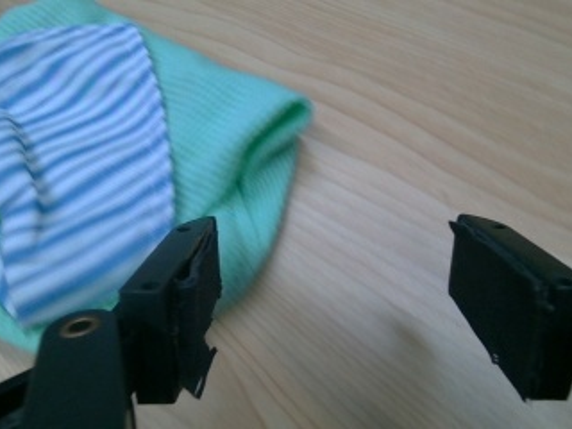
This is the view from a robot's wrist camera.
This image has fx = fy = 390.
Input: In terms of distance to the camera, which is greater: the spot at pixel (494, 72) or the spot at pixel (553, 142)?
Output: The spot at pixel (494, 72).
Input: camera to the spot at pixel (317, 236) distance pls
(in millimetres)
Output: 139 mm.
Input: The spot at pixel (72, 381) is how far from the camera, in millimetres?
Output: 52 mm.
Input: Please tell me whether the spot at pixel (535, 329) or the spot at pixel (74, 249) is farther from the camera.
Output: The spot at pixel (74, 249).
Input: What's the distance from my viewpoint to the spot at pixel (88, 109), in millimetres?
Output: 158 mm.
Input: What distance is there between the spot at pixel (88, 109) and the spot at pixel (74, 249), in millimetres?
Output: 65 mm.
